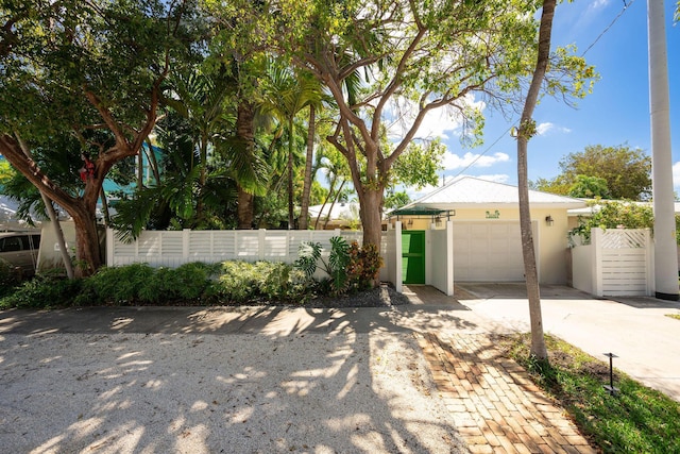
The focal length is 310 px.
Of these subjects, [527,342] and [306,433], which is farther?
[527,342]

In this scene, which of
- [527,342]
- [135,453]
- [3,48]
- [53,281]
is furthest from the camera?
[53,281]

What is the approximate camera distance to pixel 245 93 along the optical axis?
6.45 m

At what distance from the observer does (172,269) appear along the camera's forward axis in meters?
7.31

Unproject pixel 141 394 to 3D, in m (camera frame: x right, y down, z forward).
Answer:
(-2.06, 1.74, 3.20)

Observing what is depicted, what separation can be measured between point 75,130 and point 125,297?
13.9ft

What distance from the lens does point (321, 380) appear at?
3518mm

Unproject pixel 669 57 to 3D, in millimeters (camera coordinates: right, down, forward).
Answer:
(8028, -4111, 7496)

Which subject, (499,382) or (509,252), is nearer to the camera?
(499,382)

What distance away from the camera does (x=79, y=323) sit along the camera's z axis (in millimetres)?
5715

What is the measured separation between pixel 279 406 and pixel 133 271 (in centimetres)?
599

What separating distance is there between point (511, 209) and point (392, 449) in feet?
31.8

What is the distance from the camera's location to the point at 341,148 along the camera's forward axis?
879 centimetres

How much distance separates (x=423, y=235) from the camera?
9.71m

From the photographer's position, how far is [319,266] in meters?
8.10

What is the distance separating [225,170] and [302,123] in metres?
4.26

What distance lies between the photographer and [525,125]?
3922 mm

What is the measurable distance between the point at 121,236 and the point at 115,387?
19.4ft

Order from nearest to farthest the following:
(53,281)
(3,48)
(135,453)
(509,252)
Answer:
(135,453) → (3,48) → (53,281) → (509,252)

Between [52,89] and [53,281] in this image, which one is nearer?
[52,89]

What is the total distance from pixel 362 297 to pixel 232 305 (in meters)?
2.99

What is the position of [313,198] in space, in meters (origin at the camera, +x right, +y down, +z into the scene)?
(-1.67, -1.84, 19.80)

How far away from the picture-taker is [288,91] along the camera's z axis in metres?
7.97
